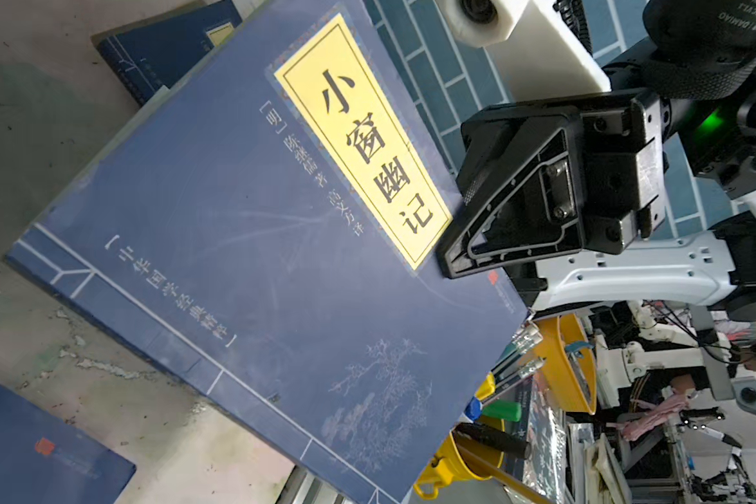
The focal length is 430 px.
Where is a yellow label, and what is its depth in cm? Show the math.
Pixel: (327, 79)
Edge pixels: (306, 42), (435, 241)
Size in the image = √((435 - 306)² + (241 - 42)²) = 237 px
Actual size ≈ 8.7 cm
Distance from the camera = focal length · actual size / size in the image = 430 · 8.7 / 237 = 15.8 cm
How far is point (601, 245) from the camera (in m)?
0.205
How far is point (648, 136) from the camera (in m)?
0.182
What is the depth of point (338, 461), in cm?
17.7
